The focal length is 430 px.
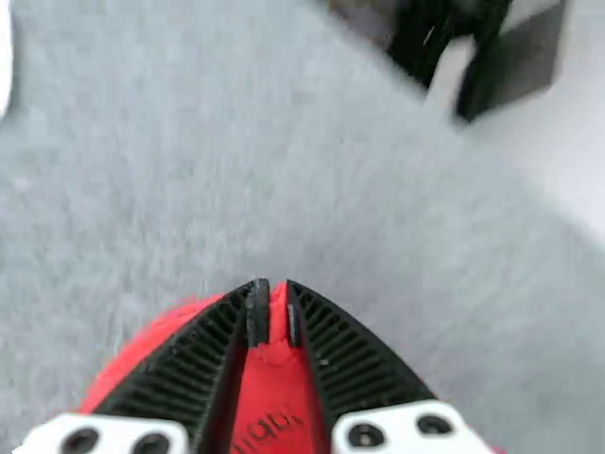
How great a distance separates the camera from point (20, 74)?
281 millimetres

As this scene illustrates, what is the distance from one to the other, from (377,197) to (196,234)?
159 mm

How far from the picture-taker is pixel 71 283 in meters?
0.269

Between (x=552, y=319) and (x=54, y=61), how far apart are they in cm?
47.5

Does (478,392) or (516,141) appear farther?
(516,141)

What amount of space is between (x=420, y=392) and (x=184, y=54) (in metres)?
0.307

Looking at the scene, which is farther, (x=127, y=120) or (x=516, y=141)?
(x=516, y=141)

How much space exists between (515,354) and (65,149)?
1.324ft

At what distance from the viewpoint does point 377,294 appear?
351mm

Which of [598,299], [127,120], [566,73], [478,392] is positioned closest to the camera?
[127,120]

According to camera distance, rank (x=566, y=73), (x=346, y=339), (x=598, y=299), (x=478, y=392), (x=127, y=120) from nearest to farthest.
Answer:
(x=346, y=339) → (x=127, y=120) → (x=478, y=392) → (x=598, y=299) → (x=566, y=73)

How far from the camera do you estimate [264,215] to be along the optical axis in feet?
1.074

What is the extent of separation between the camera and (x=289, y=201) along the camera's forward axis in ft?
1.107

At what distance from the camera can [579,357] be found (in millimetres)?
420

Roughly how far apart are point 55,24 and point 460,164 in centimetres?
35.2

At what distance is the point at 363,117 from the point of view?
37.9 centimetres

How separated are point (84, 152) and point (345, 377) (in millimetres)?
259

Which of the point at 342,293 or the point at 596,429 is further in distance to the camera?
the point at 596,429

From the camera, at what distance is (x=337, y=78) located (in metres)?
0.375

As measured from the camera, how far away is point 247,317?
12.1cm

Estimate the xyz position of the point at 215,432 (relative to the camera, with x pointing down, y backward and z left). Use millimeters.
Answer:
(41, -85, 15)

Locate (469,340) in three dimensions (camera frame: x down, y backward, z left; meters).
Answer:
(0.102, -0.375, -0.154)

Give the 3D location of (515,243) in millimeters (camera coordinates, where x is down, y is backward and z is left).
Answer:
(19, -418, -217)
